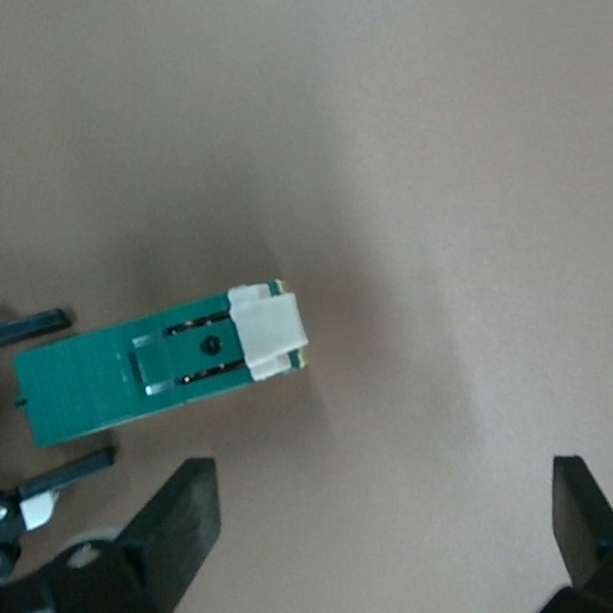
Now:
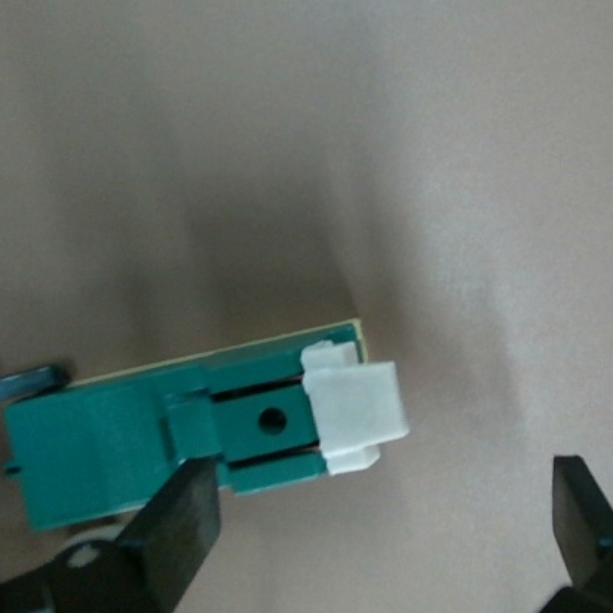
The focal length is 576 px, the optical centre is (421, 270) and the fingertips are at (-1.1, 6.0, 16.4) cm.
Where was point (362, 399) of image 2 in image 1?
[272, 321]
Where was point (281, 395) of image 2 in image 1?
[216, 326]
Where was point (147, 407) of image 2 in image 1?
[121, 346]
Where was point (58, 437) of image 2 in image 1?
[55, 373]
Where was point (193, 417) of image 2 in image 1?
[154, 350]
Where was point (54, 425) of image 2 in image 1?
[52, 364]
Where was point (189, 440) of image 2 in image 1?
[151, 367]
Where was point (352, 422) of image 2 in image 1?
[266, 339]
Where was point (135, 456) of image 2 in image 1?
[113, 385]
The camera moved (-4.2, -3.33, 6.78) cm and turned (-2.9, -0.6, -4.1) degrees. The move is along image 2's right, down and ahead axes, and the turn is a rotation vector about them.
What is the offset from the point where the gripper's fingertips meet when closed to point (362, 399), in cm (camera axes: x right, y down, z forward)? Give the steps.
Same point in image 1: (272, 321)
Lens distortion: small
With the camera's turn undone = (272, 321) rotated by (2.9, 0.6, 4.1) degrees = (277, 281)
Disparity in y = 281 - 399 = -118 px
Pixels from centre = 281 - 270 = 11 px
Depth = (focal length × move down - pixels from centre × move ahead) / disparity = (576 × (-3.33) - 11 × 6.78) / (-118) = (-1918.08 - 74.58) / (-118) = -1992.66 / (-118) = 16.9 cm
Right of the camera = (x - centre x) × depth / focal length = (362 - 421) × 16.9 / 576 = -1.7 cm
Down from the camera = (y - centre y) × depth / focal length = (399 - 270) × 16.9 / 576 = 3.8 cm
Offset = (right, down, depth) - fingertips = (-1.7, 3.8, 16.9) - (-1.1, 6.0, 16.4) = (-0.6, -2.2, 0.5) cm
Between the fingers? no
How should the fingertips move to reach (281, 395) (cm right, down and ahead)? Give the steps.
Same point in image 1: (216, 326)
Lens distortion: small
With the camera's turn undone = (216, 326) rotated by (2.9, 0.6, 4.1) degrees = (221, 282)
Disparity in y = 282 - 395 = -113 px
Pixels from centre = 282 - 270 = 12 px
Depth = (focal length × move down - pixels from centre × move ahead) / disparity = (576 × (-3.33) - 12 × 6.78) / (-113) = (-1918.08 - 81.36) / (-113) = -1999.44 / (-113) = 17.7 cm
Right of the camera = (x - centre x) × depth / focal length = (281 - 421) × 17.7 / 576 = -4.3 cm
Down from the camera = (y - centre y) × depth / focal length = (395 - 270) × 17.7 / 576 = 3.8 cm
Offset = (right, down, depth) - fingertips = (-4.3, 3.8, 17.7) - (-1.1, 6.0, 16.4) = (-3.2, -2.2, 1.3) cm
Between the fingers? no
